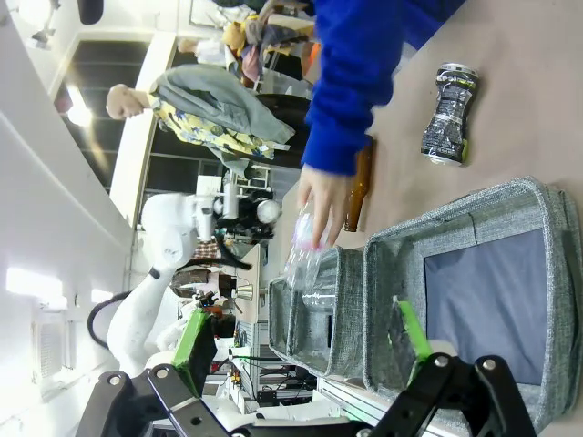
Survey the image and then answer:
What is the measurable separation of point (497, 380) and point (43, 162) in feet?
10.14

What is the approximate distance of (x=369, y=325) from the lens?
1.423 ft

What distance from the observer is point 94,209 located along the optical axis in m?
3.62

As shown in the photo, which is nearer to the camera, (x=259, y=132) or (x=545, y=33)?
(x=545, y=33)

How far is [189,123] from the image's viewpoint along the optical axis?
1.39 meters

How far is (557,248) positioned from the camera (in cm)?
19.9

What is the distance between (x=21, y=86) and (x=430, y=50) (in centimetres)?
260.4

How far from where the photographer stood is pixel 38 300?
2.17 m

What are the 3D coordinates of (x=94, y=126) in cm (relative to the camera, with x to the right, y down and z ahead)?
(-319.6, -160.2, 452.4)

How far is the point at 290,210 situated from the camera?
1.21 m

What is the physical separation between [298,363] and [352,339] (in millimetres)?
203

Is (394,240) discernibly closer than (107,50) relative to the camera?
Yes

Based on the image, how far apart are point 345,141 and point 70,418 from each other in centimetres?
361.8

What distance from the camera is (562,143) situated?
24.2cm

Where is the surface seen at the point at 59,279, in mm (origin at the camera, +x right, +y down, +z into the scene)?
(-2253, 533, 2627)

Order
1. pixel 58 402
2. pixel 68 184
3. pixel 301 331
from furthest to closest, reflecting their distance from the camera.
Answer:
pixel 68 184 → pixel 58 402 → pixel 301 331

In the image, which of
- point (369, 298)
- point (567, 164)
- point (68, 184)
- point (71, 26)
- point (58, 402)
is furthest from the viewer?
point (71, 26)

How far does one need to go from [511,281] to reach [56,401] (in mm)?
3405

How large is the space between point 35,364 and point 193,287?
2.88 m

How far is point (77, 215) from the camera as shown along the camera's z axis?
3099 millimetres

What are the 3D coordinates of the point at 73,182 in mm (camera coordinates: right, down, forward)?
(-2275, -443, 2904)

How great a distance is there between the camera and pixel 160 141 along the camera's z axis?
5676mm

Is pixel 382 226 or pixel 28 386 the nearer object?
pixel 382 226
